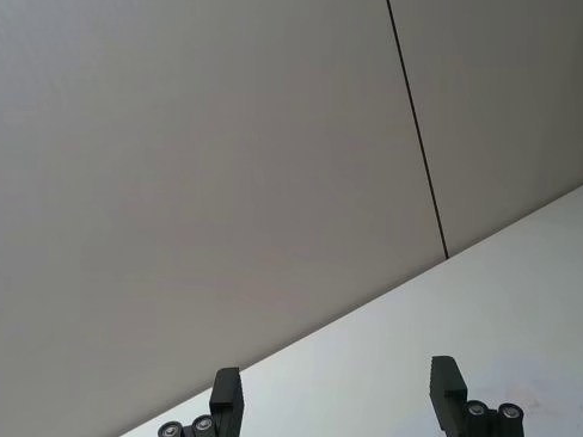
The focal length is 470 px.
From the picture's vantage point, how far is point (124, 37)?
1.417 ft

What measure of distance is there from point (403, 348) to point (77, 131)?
36.9 centimetres

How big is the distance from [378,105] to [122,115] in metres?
0.285

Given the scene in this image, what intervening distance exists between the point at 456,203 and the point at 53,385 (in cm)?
51.3

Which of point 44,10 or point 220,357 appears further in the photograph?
point 220,357

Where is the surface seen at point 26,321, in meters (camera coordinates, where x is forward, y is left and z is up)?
(0.431, 0.238, -0.093)

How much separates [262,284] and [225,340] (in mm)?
72

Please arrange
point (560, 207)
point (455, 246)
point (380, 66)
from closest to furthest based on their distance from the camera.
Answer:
point (380, 66) → point (455, 246) → point (560, 207)

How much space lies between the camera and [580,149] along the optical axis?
2.363ft

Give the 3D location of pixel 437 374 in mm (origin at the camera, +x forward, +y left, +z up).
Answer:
(169, -53, -57)

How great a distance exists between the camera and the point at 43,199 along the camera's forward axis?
0.423 m

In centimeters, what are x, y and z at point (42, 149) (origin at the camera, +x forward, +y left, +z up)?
(41.7, 21.7, 6.0)

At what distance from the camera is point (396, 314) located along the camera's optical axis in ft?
1.738

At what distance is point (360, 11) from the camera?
52.7 centimetres

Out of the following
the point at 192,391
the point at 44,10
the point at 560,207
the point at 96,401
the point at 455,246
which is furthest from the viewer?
the point at 560,207

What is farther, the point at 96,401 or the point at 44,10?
the point at 96,401

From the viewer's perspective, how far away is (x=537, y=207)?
696mm

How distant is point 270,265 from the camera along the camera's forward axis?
525 mm

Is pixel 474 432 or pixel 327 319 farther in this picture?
pixel 327 319

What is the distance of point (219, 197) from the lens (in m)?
0.489

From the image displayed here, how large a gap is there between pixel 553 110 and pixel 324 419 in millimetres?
567

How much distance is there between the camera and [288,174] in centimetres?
51.8

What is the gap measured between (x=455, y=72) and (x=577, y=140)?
273 mm
